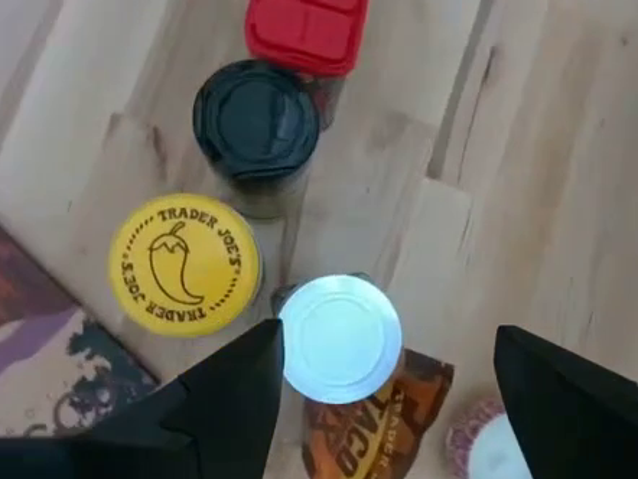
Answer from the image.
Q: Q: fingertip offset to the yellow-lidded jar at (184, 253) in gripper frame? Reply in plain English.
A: To get to the yellow-lidded jar at (184, 253): 0.065 metres to the left, 0.005 metres up and 0.049 metres forward.
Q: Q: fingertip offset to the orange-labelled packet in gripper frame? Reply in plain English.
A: To get to the orange-labelled packet: 0.004 metres to the left, 0.073 metres down and 0.053 metres forward.
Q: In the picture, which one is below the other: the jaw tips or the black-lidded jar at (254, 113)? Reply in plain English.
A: In the picture, the jaw tips are below the black-lidded jar at (254, 113).
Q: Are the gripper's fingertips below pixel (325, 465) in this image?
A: No.
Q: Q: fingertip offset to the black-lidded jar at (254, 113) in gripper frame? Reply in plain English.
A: To get to the black-lidded jar at (254, 113): 0.043 metres to the left, 0.047 metres up and 0.076 metres forward.
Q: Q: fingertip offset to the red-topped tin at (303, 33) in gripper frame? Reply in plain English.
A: To get to the red-topped tin at (303, 33): 0.029 metres to the left, 0.077 metres up and 0.116 metres forward.
